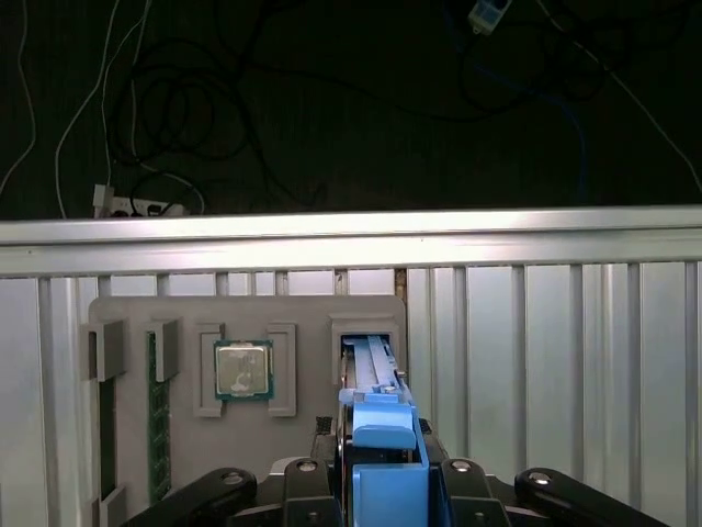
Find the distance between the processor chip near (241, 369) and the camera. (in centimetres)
about 27.1cm

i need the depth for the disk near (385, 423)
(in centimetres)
about 12.8cm

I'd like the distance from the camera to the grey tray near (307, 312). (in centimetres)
about 28.4cm

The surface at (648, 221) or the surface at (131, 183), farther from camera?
the surface at (131, 183)

